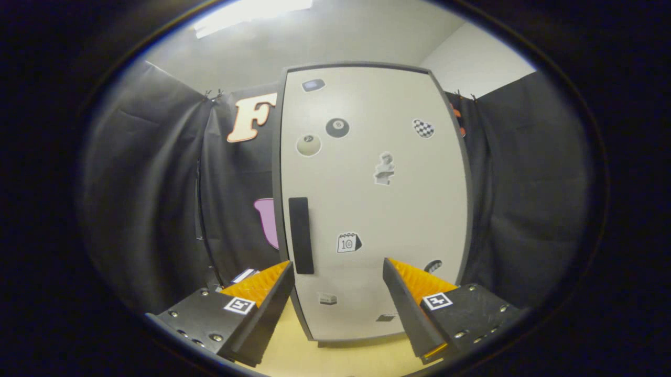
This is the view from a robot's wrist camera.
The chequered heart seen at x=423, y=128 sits 275 millimeters from the camera.
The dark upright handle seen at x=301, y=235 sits 262 millimeters from the camera.
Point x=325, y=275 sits 277 millimeters from the camera.
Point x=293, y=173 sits 277 millimeters from the camera.
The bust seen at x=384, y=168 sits 275 millimeters from the camera.
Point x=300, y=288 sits 277 millimeters from the camera.
